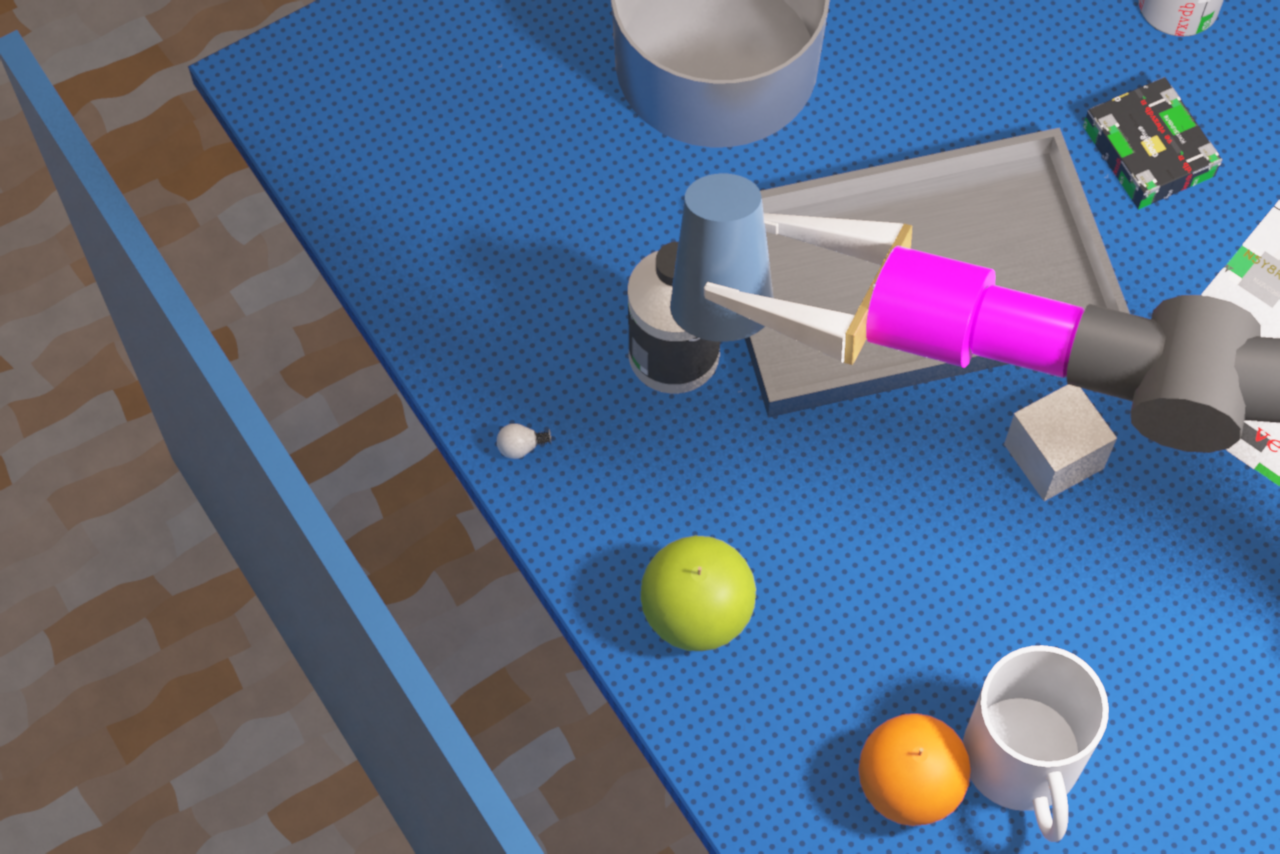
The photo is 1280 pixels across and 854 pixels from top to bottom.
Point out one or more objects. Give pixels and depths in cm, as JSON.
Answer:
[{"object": "box", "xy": [1152, 143], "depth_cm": 185.2}, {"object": "mug", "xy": [1037, 725], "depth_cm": 167.1}]

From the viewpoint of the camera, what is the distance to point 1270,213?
1.855 meters

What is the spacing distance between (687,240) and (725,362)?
377mm

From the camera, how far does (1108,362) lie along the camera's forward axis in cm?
136.0

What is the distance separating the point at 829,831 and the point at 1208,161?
615 mm

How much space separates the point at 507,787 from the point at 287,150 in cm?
72.8

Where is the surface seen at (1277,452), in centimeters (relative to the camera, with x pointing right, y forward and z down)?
(47.7, 176.6, 1.9)

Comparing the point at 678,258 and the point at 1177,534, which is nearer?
the point at 678,258

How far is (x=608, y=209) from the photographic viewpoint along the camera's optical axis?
1857 millimetres

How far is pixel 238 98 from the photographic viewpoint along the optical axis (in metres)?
1.901

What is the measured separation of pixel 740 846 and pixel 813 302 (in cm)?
43.2

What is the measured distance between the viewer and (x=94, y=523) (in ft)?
7.949

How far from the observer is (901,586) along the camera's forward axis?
5.644 ft

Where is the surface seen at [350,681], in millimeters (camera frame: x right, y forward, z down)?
(-233, 1899, 205)

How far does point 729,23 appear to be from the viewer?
1.927m

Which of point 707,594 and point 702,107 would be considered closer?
point 707,594

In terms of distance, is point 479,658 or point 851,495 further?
point 479,658

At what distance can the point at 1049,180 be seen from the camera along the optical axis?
73.41 inches
